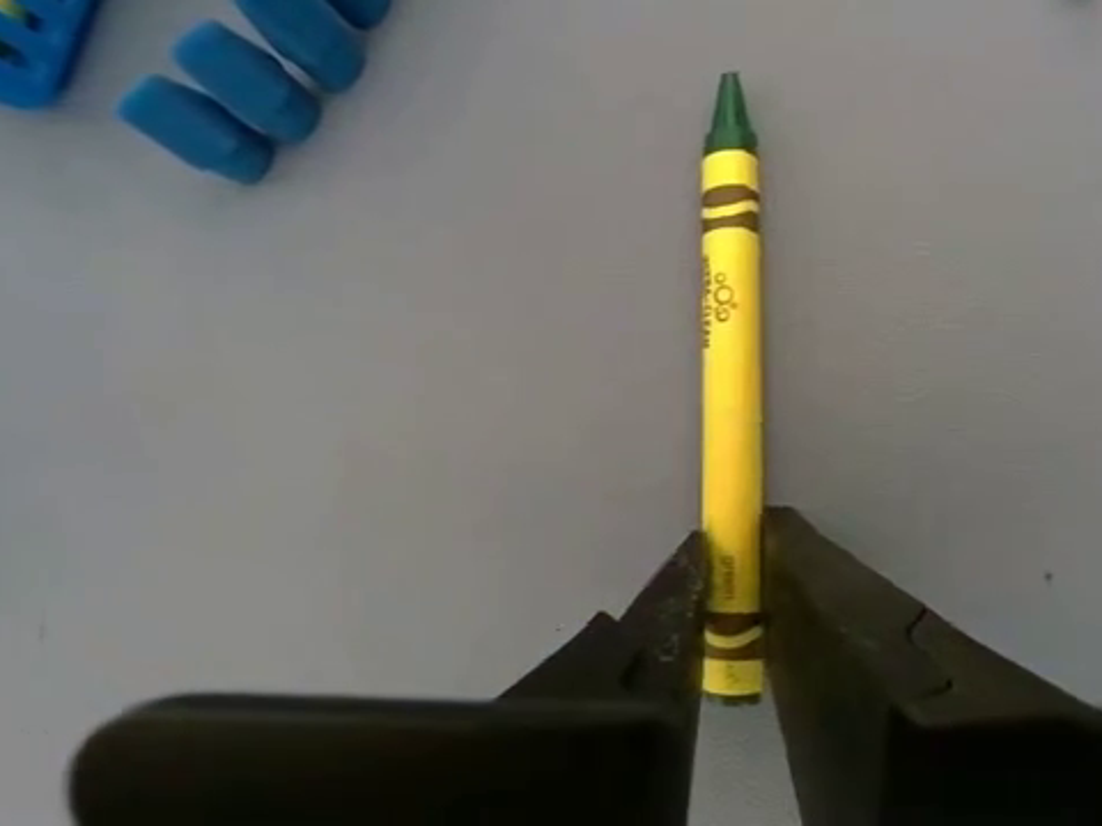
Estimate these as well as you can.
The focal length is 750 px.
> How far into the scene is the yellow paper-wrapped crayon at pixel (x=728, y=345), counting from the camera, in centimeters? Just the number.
10.8
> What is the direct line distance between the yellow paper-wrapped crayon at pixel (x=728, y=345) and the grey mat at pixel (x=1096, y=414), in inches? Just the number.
2.1
